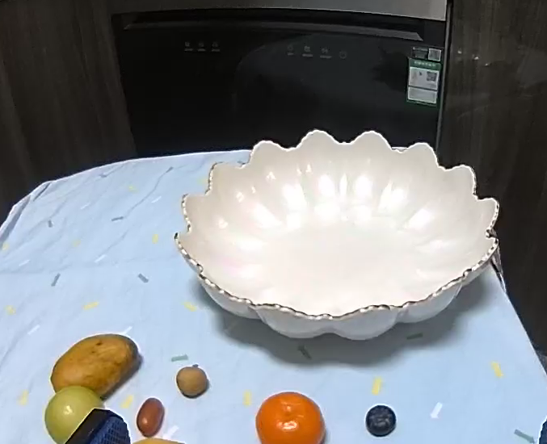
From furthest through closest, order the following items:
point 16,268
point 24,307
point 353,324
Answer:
point 16,268
point 24,307
point 353,324

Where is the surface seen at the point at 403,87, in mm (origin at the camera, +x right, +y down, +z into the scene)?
(176, -189, 660)

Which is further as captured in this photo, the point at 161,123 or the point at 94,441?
the point at 161,123

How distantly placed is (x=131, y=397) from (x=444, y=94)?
538mm

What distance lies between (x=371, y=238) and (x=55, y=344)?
319mm

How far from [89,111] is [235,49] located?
33.0 centimetres

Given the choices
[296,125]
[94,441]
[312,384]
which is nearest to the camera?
[94,441]

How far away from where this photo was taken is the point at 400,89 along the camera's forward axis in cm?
66.4

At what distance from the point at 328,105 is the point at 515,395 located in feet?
1.71

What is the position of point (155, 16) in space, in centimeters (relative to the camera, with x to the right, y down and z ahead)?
(-20.6, -34.9, 78.2)

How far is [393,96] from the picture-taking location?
0.68m

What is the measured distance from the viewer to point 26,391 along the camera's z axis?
0.37 metres

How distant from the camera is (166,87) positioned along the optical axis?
2.809 ft

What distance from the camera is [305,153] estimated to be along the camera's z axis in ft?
1.79

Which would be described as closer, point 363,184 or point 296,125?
point 363,184

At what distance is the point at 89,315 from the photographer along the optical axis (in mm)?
440

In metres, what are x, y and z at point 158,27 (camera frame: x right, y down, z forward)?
(-0.200, -0.330, 0.788)

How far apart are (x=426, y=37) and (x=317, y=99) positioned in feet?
0.64

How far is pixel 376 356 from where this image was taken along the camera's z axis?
0.37m

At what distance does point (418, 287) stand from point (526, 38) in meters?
0.37

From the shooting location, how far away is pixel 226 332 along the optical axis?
0.41 meters

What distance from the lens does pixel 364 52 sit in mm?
658
